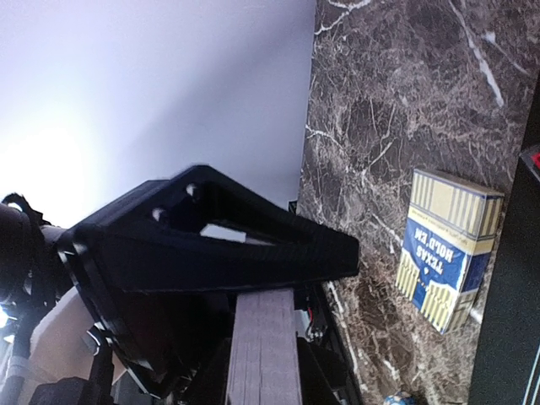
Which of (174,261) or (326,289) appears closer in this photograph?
(174,261)

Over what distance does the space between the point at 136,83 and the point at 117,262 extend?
0.470 metres

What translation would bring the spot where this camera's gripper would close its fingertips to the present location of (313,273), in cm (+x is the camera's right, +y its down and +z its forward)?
(1.6, -2.9, -0.3)

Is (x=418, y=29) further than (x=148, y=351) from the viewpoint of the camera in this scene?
Yes

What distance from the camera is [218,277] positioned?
0.086 m

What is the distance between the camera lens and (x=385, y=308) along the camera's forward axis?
246mm

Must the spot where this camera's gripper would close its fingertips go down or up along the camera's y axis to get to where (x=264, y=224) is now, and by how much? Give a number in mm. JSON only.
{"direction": "up", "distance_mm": 44}

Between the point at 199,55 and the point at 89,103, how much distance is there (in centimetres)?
22.7

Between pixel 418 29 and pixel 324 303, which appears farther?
pixel 324 303

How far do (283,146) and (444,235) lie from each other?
0.428 metres

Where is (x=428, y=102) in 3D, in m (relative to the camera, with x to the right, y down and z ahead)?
(0.121, -0.073, 0.178)

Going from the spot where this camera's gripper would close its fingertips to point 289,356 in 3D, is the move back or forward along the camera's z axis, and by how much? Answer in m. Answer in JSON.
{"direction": "back", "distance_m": 0.017}

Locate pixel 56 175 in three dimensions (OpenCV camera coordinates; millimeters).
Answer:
(-446, -58, 514)

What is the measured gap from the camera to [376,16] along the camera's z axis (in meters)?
0.226

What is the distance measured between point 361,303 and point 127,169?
0.481m

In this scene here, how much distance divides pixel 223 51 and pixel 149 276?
0.459m

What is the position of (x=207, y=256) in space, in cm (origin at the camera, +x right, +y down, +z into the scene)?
(-1.6, 1.6, 8.5)

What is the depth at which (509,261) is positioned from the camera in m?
0.112

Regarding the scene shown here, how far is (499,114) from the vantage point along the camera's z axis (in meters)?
0.117

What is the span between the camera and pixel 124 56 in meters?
0.423

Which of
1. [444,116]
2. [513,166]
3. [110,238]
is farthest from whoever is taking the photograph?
[444,116]

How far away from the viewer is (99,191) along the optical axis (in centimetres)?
54.7

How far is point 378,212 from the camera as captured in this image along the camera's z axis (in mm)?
264

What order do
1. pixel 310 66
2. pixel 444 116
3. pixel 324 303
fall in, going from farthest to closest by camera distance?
pixel 310 66, pixel 324 303, pixel 444 116

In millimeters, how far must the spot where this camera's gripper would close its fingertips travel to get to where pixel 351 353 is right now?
280

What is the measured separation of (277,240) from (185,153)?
18.32 inches

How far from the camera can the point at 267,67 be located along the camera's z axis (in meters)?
0.469
